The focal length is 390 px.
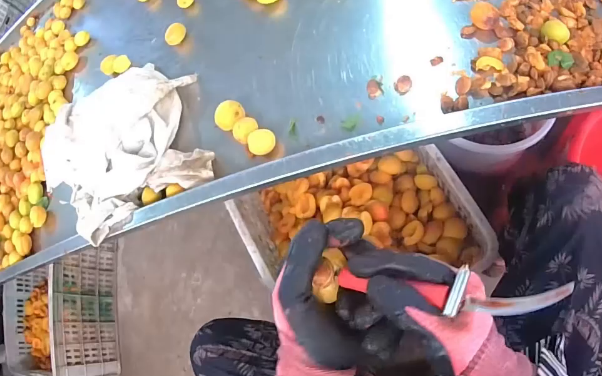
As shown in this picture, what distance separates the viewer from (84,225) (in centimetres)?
56.7

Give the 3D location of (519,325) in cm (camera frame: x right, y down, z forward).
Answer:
(25.3, 15.7, 37.7)

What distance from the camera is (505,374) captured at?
21.9 cm

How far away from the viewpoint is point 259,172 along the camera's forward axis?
1.580ft

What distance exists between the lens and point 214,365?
481mm

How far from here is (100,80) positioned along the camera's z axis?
2.543 feet

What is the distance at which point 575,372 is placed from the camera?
32.0 centimetres

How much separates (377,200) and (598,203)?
1.232ft

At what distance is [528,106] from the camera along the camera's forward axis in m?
0.39

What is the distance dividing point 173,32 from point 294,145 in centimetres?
37.5

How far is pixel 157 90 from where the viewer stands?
1.971ft

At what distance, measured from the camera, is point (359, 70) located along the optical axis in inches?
21.37

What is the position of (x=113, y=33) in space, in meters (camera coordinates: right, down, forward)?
(-0.478, -0.395, 0.830)

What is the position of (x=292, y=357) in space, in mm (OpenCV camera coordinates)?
(-9, 133, 284)
